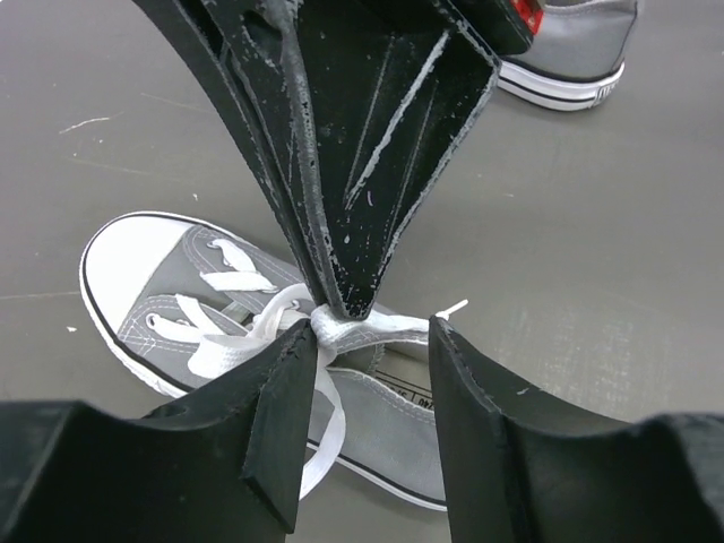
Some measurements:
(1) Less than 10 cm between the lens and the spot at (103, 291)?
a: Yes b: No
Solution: b
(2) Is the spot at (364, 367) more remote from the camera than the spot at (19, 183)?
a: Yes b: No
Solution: b
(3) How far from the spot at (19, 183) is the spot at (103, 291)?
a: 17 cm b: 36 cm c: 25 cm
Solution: a
